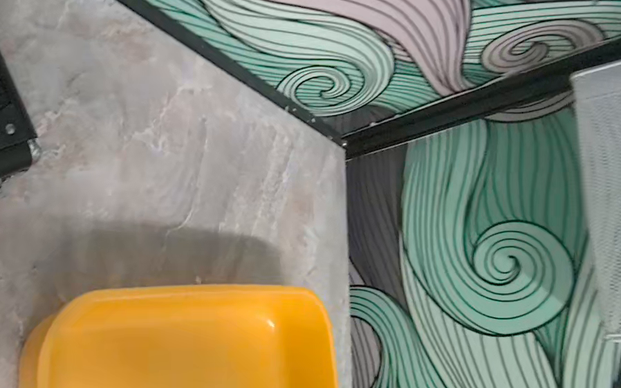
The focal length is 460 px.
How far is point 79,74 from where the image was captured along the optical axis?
0.412 meters

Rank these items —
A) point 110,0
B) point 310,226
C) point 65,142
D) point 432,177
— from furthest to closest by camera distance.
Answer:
point 432,177
point 310,226
point 110,0
point 65,142

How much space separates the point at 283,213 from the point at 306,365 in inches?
7.66

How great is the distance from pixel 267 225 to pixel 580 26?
41.1 cm

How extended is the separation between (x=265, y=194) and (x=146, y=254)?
22.3 centimetres

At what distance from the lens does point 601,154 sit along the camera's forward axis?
0.624 m

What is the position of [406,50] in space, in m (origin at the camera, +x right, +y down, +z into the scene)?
(0.110, -0.170, 0.685)

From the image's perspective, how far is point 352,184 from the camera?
863 mm

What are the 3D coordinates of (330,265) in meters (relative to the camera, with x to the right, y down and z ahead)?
(0.024, 0.102, 0.727)

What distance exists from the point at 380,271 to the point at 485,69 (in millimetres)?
299

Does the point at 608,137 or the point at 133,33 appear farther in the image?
the point at 608,137

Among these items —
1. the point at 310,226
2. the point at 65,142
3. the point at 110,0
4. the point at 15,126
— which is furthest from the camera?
the point at 310,226

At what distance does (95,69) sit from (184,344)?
0.273 metres

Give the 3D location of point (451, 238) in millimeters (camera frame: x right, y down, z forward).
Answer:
(190, 65, 767)

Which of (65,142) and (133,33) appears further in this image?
(133,33)

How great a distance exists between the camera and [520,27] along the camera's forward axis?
2.185 ft

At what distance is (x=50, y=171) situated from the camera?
36.2cm

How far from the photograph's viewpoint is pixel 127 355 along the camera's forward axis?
38.8cm

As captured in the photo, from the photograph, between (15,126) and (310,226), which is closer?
(15,126)

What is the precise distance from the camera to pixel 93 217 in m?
0.390

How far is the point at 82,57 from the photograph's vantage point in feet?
1.374

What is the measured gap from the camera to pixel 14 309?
30.8 centimetres

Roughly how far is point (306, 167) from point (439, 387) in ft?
1.137
